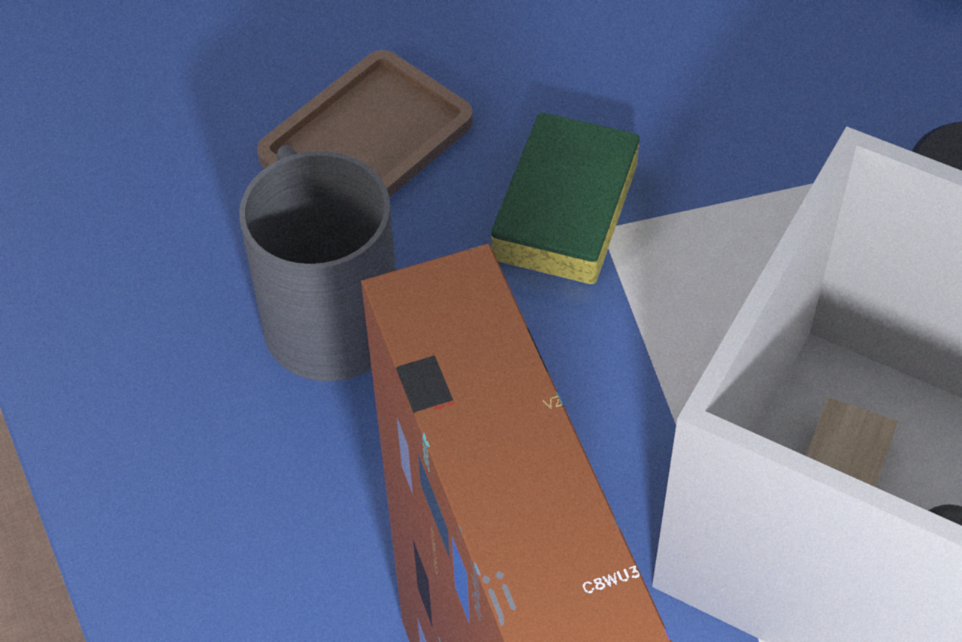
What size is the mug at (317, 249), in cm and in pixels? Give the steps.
Actual size ≈ 13.4 cm
Endpoints: (309, 152), (330, 380)
Apparent size = sqrt((330 - 309)^2 + (380 - 152)^2) = 229 px
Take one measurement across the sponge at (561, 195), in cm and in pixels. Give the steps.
Actual size ≈ 6.9 cm
Endpoints: (511, 178), (619, 215)
Apparent size = sqrt((619 - 511)^2 + (215 - 178)^2) = 114 px
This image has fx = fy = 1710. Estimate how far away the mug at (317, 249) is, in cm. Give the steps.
Distance from the camera = focal length * actual size / apparent size = 1710 * 13.4 / 229 = 100.1 cm
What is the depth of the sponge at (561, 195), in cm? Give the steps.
Distance from the camera = focal length * actual size / apparent size = 1710 * 6.9 / 114 = 103.5 cm
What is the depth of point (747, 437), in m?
0.768
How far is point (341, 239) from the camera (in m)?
1.010
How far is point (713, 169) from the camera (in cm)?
108.1
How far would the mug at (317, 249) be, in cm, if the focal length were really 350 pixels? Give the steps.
Distance from the camera = focal length * actual size / apparent size = 350 * 13.4 / 229 = 20.5 cm
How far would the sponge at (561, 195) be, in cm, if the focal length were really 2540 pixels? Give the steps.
Distance from the camera = focal length * actual size / apparent size = 2540 * 6.9 / 114 = 153.7 cm
